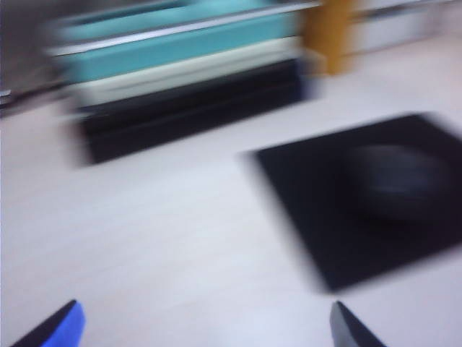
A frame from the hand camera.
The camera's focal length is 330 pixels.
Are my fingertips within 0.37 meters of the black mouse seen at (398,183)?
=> Yes
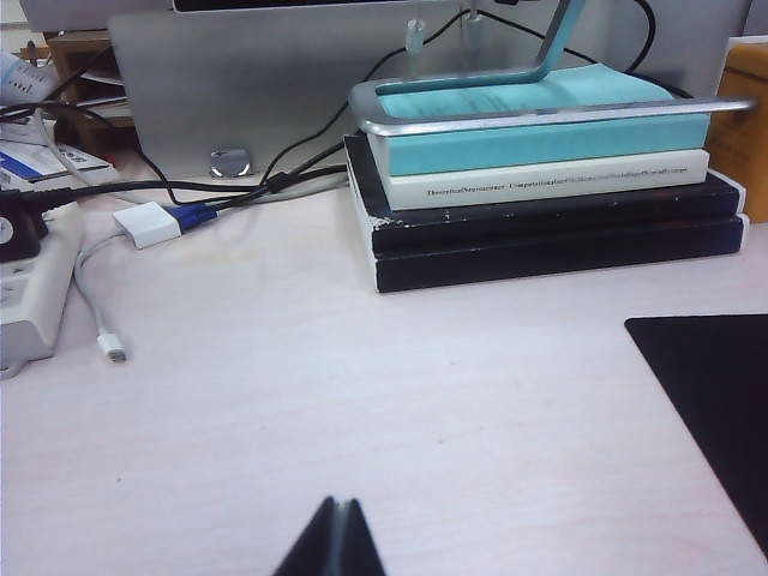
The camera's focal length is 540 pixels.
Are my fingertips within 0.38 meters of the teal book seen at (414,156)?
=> Yes
